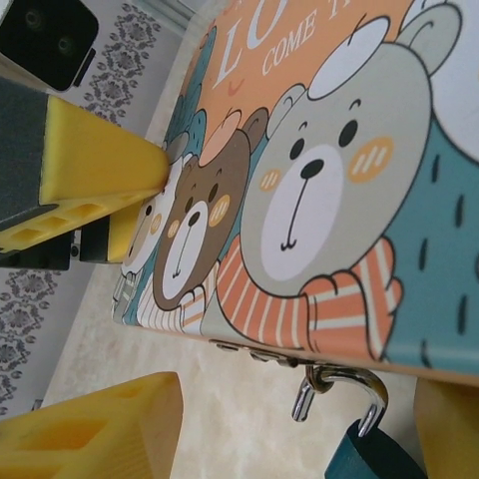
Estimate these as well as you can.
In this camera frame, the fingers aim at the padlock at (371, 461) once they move down.
